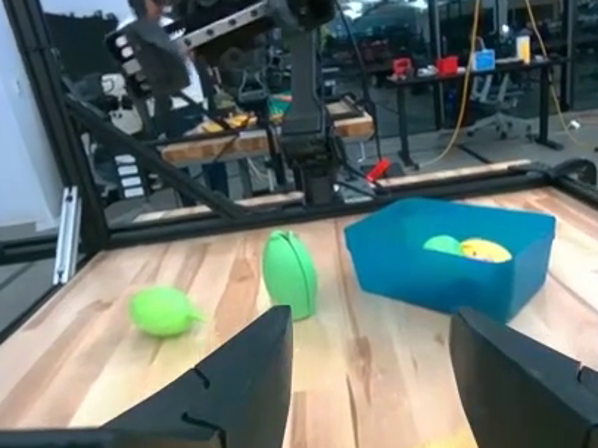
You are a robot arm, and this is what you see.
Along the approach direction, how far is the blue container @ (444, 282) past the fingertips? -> 11.8 inches
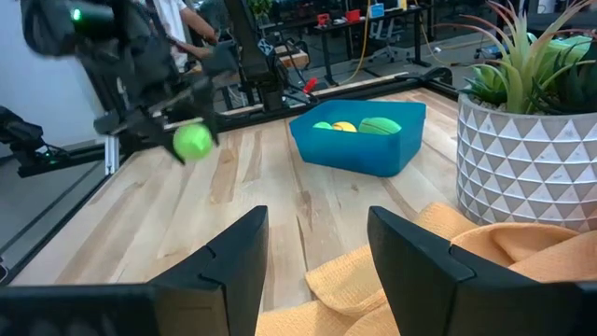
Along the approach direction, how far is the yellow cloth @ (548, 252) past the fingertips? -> 3.8 inches
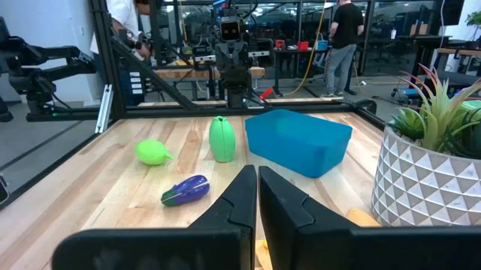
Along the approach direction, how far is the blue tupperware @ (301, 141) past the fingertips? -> 11.6 inches
